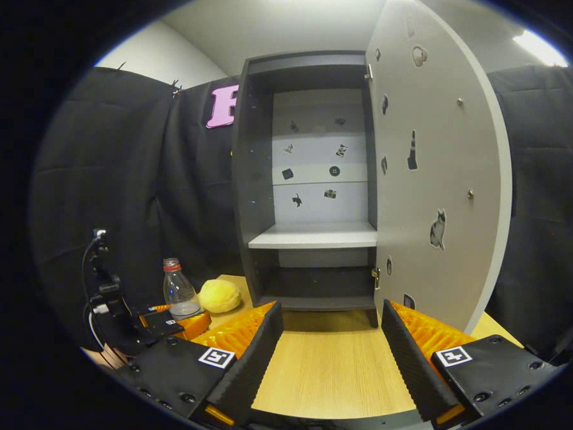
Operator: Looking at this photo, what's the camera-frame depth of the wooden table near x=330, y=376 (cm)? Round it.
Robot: 34 centimeters
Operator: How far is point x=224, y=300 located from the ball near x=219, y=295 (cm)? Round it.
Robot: 3 centimeters
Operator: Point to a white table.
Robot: not visible
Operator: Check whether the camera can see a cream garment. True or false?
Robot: false
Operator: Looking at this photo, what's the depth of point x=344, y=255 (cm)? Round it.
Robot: 72 centimeters
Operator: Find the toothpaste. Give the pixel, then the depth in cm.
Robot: not in this picture
